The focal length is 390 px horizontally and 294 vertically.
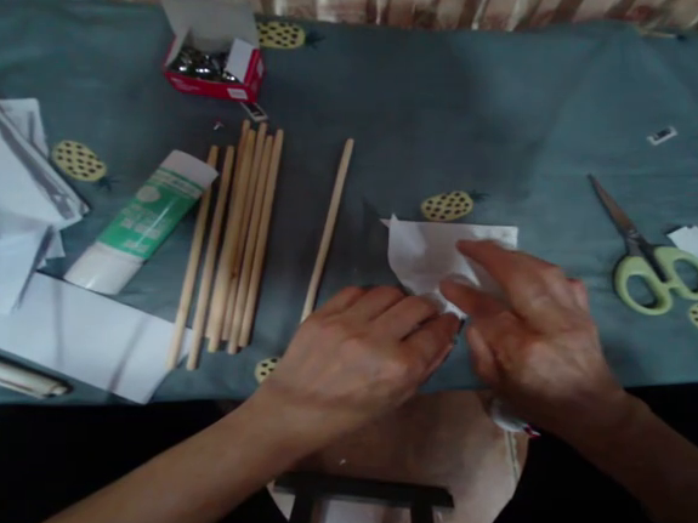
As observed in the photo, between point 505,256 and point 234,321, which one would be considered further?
point 234,321

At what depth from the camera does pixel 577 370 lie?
187mm

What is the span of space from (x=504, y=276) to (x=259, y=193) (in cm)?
17.0

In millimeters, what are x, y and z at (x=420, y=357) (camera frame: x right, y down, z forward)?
(34, 60, 177)

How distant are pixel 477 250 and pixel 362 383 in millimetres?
122

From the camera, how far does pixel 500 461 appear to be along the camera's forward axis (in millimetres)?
621

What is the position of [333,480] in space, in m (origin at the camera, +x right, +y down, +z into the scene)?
(-0.025, 0.490, 0.617)

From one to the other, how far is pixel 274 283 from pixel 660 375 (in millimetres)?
271

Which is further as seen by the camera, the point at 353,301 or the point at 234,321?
the point at 234,321

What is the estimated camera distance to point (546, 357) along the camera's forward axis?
0.603 ft

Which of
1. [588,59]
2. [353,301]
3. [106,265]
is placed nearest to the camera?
[353,301]

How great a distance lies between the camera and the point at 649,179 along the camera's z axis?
28.6cm

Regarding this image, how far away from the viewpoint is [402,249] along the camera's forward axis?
0.808 ft

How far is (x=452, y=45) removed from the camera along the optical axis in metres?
0.296

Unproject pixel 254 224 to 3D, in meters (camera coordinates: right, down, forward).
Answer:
(-0.061, -0.031, 0.259)

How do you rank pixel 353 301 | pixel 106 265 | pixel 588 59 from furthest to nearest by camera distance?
pixel 588 59 > pixel 106 265 > pixel 353 301

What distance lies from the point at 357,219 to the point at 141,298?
152 millimetres

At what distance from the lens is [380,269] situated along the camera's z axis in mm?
259

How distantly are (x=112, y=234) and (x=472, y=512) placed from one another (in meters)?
0.771

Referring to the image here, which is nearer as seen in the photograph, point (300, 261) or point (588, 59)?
point (300, 261)

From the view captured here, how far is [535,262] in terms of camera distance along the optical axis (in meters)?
0.212

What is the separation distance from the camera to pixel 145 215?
0.232m

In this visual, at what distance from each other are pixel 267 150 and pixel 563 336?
236mm
